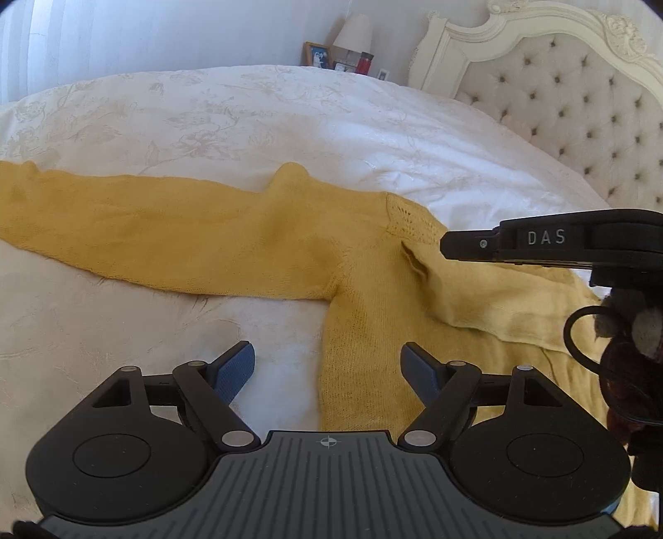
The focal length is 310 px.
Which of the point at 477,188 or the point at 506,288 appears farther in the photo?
the point at 477,188

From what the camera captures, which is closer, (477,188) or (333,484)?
(333,484)

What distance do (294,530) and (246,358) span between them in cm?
9.3

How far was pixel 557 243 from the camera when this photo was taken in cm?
9.4

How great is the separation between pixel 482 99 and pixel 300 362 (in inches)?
60.64

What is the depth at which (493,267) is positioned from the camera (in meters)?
0.288

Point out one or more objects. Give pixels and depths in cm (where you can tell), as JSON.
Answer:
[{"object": "mustard-yellow knit sweater", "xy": [365, 290], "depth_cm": 20.4}, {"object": "white bedspread", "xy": [206, 116], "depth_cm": 35.5}, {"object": "tufted cream headboard", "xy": [571, 108]}]

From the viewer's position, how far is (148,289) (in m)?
0.166

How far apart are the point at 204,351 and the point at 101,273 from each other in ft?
0.288

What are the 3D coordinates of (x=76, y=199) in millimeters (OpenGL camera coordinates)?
(-212, 66, -190)

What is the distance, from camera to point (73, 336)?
0.127 meters

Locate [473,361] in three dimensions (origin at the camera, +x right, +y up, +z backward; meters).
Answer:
(0.103, -0.059, -0.197)

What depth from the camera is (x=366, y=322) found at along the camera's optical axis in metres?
0.191

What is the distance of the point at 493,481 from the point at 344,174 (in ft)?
1.111

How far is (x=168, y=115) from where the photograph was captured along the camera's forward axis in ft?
1.085

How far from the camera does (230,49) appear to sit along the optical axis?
1087 millimetres

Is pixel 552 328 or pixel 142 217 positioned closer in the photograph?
pixel 142 217

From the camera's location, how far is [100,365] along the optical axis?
0.411ft
